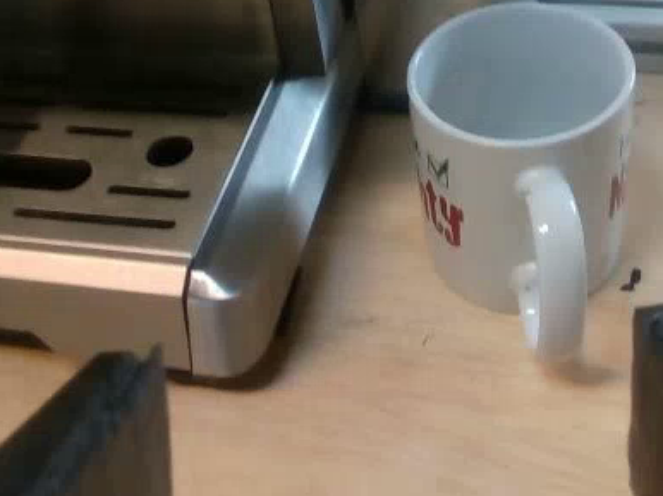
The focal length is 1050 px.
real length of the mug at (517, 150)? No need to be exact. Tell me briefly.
The object referred to as the mug at (517, 150) is roughly 12 centimetres long.
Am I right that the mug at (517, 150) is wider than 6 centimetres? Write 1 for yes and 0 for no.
1
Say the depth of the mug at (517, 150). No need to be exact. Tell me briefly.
Measured from the camera, the mug at (517, 150) is 35 centimetres away.
